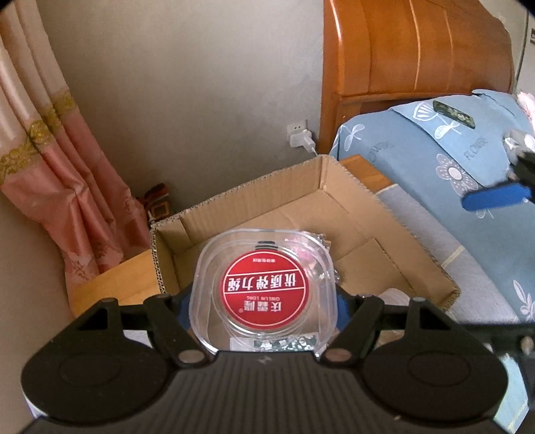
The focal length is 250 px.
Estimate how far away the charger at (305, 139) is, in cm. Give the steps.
Real size ≈ 9.9 cm
Opposite edges: (290, 135), (315, 143)
Size in the image = √((315 - 290)² + (143 - 135)²) = 26 px
Distance = focal length × real size / size in the image = 250 × 9.9 / 26 = 95.2 cm
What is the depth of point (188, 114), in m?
0.705
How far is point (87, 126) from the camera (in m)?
0.434
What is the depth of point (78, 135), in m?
0.412
